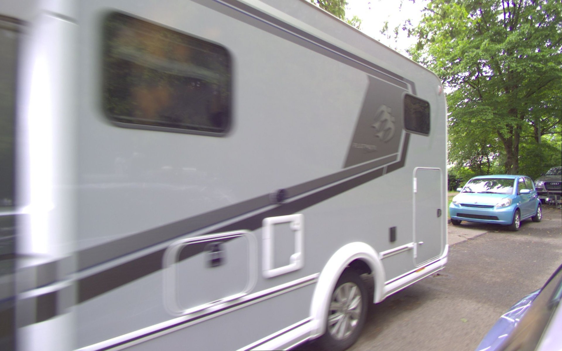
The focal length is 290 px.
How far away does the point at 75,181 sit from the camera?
1262mm

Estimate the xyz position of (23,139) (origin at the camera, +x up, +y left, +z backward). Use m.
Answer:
(0.13, 1.07, -1.23)

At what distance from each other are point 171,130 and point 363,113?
5.94 feet

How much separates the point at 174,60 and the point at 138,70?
7.7 inches

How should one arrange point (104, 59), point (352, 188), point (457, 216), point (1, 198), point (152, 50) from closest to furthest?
1. point (1, 198)
2. point (104, 59)
3. point (152, 50)
4. point (352, 188)
5. point (457, 216)

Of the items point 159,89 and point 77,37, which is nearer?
point 77,37

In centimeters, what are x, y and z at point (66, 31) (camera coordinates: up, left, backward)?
(58, 90, -125)

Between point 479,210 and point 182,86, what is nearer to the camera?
point 182,86

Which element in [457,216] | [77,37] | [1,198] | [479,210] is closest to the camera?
[1,198]

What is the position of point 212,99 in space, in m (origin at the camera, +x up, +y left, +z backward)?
(0.43, 0.39, -1.75)

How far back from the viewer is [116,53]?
134 cm

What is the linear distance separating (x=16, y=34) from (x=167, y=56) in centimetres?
62

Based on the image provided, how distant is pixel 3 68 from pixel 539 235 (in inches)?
386

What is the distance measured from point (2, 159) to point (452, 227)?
31.8 ft

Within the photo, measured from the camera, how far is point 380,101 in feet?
9.38

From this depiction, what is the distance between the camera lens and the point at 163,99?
5.51ft

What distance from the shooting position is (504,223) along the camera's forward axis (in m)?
8.31

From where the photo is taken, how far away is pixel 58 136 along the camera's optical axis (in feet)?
3.99

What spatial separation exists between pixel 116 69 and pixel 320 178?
1.40 meters

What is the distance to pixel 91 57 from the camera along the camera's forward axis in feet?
4.34

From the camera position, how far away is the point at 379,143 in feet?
9.29

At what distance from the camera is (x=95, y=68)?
1256 mm

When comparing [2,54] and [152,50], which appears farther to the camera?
[152,50]
